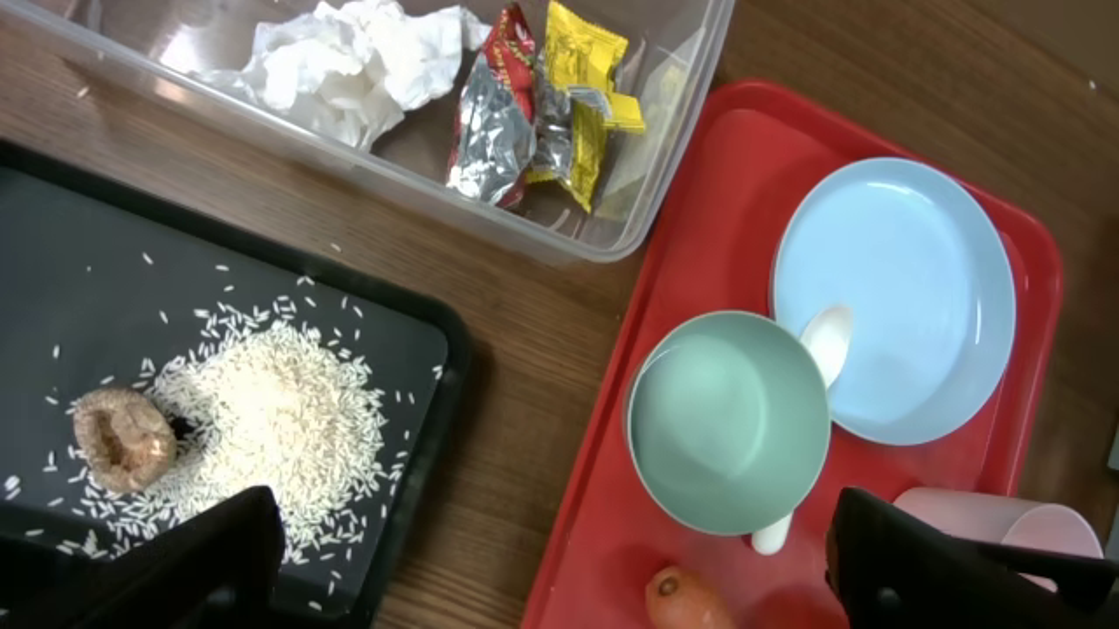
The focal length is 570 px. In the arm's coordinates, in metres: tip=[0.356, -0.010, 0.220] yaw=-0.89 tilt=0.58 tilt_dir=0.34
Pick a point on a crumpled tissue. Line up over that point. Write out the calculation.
Crumpled tissue: pixel (366, 42)
Spot straight below the gripper: (469, 409)
Error right in the image ≈ -0.058 m
Error up in the image ≈ 0.177 m
Image right, in the arm's axes = (cos(yaw), sin(yaw)) = (cos(-0.89), sin(-0.89)) = (0.629, -0.777)
Image up, in the arm's axes = (-sin(yaw), cos(yaw)) = (0.777, 0.629)
Move = error right × image right + error up × image up = -0.058 × (0.629, -0.777) + 0.177 × (0.777, 0.629) = (0.101, 0.156) m
New position = tip + move = (0.356, -0.010) + (0.101, 0.156) = (0.457, 0.146) m
Length of the move = √(0.101² + 0.156²) = 0.186 m
Already lined up (within 0.02 m)? 0.186 ≥ 0.02, so no
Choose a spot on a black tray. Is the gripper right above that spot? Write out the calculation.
Black tray: pixel (70, 228)
Spot straight below the gripper: (469, 409)
Error right in the image ≈ -0.202 m
Error up in the image ≈ 0.090 m
Image right, in the arm's axes = (cos(yaw), sin(yaw)) = (cos(-0.89), sin(-0.89)) = (0.629, -0.777)
Image up, in the arm's axes = (-sin(yaw), cos(yaw)) = (0.777, 0.629)
Move = error right × image right + error up × image up = -0.202 × (0.629, -0.777) + 0.090 × (0.777, 0.629) = (-0.057, 0.214) m
New position = tip + move = (0.356, -0.010) + (-0.057, 0.214) = (0.299, 0.204) m
Length of the move = √((-0.057)² + 0.214²) = 0.221 m
Lined up (within 0.02 m)? 0.221 ≥ 0.02, so no
